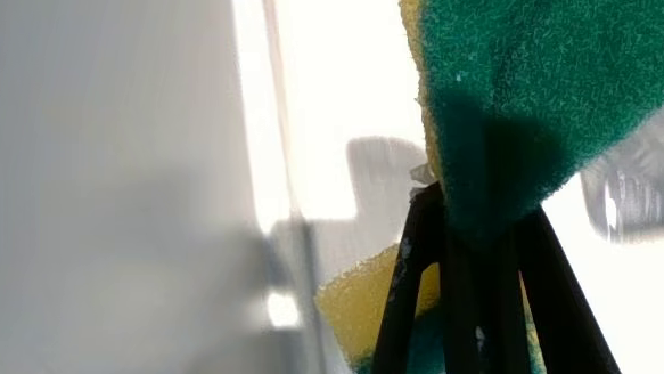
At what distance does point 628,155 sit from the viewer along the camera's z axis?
24.21 inches

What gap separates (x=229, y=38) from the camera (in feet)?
1.252

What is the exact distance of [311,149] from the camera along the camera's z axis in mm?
430

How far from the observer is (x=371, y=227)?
16.42 inches

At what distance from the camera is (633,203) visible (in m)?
0.606

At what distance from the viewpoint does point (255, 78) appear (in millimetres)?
393

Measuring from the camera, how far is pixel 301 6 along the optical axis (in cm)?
44.9
